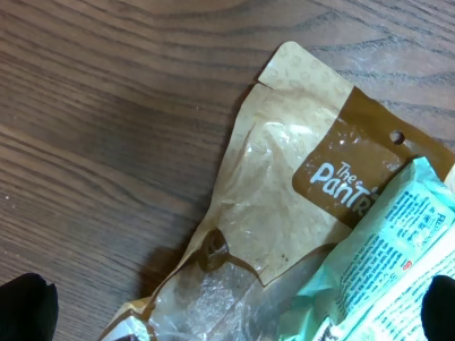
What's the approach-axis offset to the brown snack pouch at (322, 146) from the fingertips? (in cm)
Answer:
9.8 cm
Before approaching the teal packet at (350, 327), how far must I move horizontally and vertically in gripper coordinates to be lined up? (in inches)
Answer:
2.3 in to the right, then 2.8 in down
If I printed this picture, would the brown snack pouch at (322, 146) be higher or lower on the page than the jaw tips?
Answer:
higher
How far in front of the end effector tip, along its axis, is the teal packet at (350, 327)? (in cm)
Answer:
5.0 cm
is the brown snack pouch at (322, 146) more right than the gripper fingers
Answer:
yes
